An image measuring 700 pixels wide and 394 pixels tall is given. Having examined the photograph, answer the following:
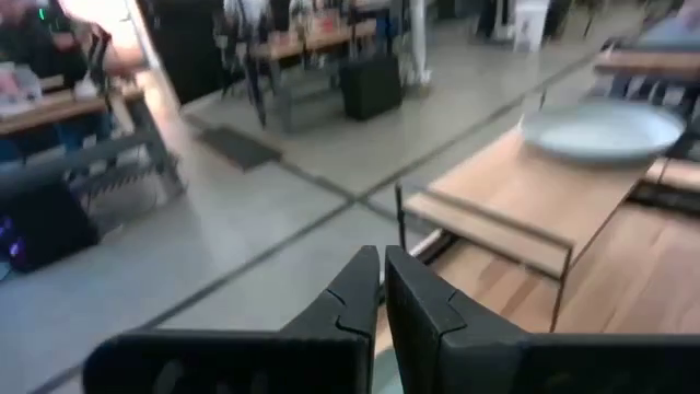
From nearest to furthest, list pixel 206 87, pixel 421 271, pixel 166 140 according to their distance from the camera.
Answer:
pixel 421 271
pixel 166 140
pixel 206 87

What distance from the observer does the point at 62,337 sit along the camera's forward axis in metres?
1.712

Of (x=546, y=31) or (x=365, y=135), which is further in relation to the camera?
(x=546, y=31)

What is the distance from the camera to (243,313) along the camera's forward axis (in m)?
1.672

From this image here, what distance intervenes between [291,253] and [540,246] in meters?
1.763

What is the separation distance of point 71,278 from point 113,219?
0.652 metres

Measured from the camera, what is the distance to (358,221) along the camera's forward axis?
7.208 ft

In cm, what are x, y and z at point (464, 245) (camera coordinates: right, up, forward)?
(18.8, -7.7, 59.4)

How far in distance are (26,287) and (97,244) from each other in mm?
426

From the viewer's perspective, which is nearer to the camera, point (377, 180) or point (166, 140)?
point (377, 180)

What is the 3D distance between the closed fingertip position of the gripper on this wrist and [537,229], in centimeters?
32.6

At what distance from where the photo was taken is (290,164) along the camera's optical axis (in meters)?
3.032

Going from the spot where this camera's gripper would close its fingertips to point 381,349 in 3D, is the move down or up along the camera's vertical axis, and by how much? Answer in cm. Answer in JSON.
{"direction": "down", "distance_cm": 17.1}

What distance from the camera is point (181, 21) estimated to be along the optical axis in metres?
4.204

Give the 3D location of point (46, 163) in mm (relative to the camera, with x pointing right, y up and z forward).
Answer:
(-2038, 242, 2334)

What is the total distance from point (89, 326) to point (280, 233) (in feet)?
3.492

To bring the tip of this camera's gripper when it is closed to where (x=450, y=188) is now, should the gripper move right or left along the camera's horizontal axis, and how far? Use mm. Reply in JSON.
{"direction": "right", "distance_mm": 119}

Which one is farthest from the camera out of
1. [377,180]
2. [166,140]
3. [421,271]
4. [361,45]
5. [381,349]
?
[166,140]

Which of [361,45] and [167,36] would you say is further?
[167,36]

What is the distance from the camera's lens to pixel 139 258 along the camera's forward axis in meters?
2.180

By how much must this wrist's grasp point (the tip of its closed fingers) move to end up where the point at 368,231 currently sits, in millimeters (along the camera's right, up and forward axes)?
(82, -166, 1986)

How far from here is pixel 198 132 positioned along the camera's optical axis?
4109 mm

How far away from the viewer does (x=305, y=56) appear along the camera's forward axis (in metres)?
3.730

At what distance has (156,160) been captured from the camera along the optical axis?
119.44 inches

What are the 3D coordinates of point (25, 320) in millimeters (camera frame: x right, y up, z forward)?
(-1732, -637, 1860)

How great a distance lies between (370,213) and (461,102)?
2.142 meters

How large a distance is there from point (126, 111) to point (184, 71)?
1926 millimetres
